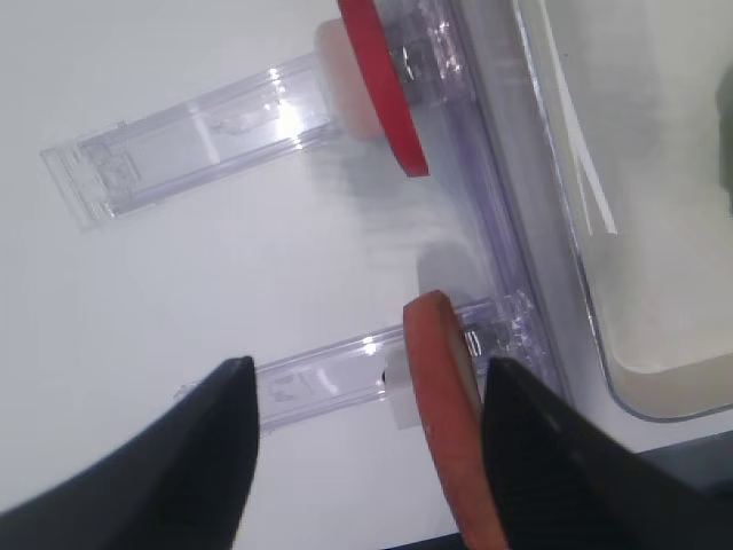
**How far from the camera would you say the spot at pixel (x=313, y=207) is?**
The distance between the lens and the spot at pixel (x=313, y=207) is 25.2 centimeters.

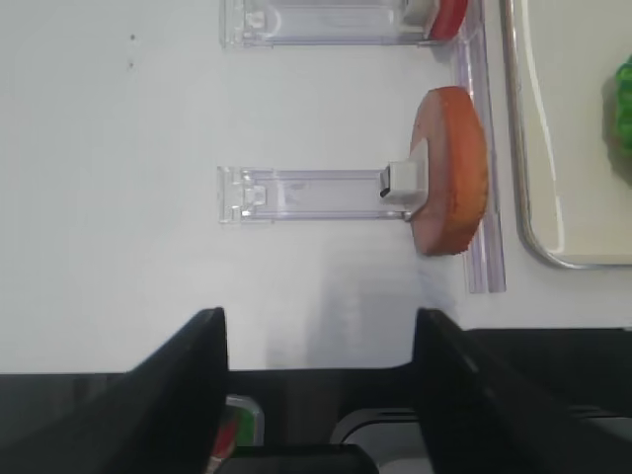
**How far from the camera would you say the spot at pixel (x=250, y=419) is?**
The distance between the lens and the spot at pixel (x=250, y=419) is 30.6 centimeters.

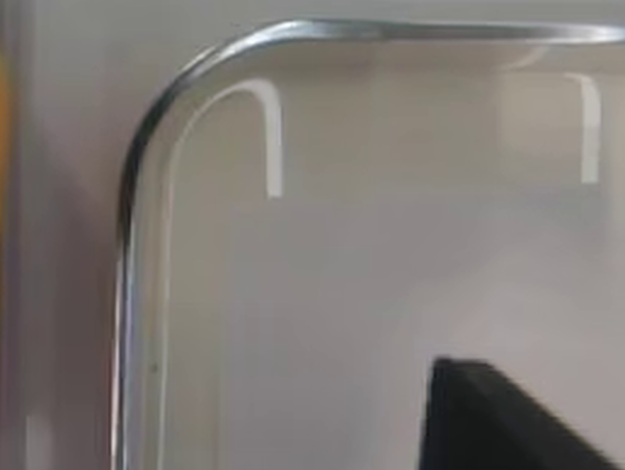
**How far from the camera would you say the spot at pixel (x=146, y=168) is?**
The distance between the lens and the spot at pixel (x=146, y=168) is 21.0 centimeters.

